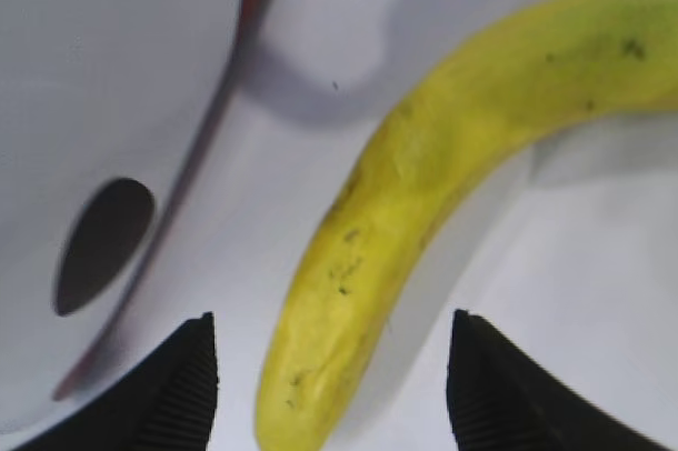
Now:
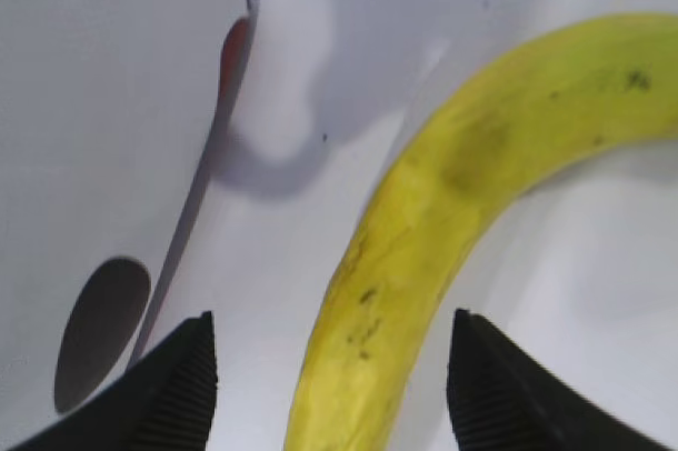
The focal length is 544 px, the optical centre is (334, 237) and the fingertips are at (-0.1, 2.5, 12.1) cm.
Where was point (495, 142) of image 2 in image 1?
[488, 99]
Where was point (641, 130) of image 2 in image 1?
[635, 100]
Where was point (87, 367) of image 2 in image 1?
[86, 276]
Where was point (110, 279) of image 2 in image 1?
[112, 198]
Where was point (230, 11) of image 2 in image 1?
out of view
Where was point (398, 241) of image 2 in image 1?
[386, 186]
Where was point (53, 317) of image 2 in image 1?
[51, 230]
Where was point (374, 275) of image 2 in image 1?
[360, 216]
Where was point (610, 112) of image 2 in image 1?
[603, 79]
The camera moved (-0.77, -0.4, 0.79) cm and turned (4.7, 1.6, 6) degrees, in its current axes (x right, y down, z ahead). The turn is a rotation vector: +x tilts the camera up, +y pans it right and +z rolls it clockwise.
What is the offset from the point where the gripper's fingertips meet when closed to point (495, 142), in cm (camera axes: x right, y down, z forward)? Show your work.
Match in image 1: (488, 99)
Lens distortion: small
Corrected for the turn = (488, 99) rotated by (-4.7, -1.6, -6) degrees = (457, 132)
Disparity in x = 457 - 495 = -38 px
Pixels from centre = 457 - 334 = 123 px
Depth = (focal length × move right - pixels from centre × move ahead) / disparity = (544 × (-0.77) - 123 × 0.79) / (-38) = (-418.88 - 97.17) / (-38) = -516.05 / (-38) = 13.6 cm
Right of the camera = (x - centre x) × depth / focal length = (495 - 334) × 13.6 / 544 = 4.0 cm
Down from the camera = (y - centre y) × depth / focal length = (142 - 237) × 13.6 / 544 = -2.4 cm
Offset = (right, down, depth) - fingertips = (4.0, -2.4, 13.6) - (-0.1, 2.5, 12.1) = (4.1, -4.9, 1.5) cm
Would closing now pinch that exact spot? no
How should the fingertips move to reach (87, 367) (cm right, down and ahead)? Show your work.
Match in image 1: (86, 276)
Lens distortion: small
Corrected for the turn = (86, 276) rotated by (-4.7, -1.6, -6) degrees = (72, 349)
Disparity in y = 349 - 367 = -18 px
Pixels from centre = 349 - 237 = 112 px
Depth = (focal length × move down - pixels from centre × move ahead) / disparity = (544 × (-0.4) - 112 × 0.79) / (-18) = (-217.6 - 88.48) / (-18) = -306.08 / (-18) = 17.0 cm
Right of the camera = (x - centre x) × depth / focal length = (87 - 334) × 17.0 / 544 = -7.7 cm
Down from the camera = (y - centre y) × depth / focal length = (367 - 237) × 17.0 / 544 = 4.1 cm
Offset = (right, down, depth) - fingertips = (-7.7, 4.1, 17.0) - (-0.1, 2.5, 12.1) = (-7.6, 1.6, 4.9) cm
Would closing now pinch that exact spot? no
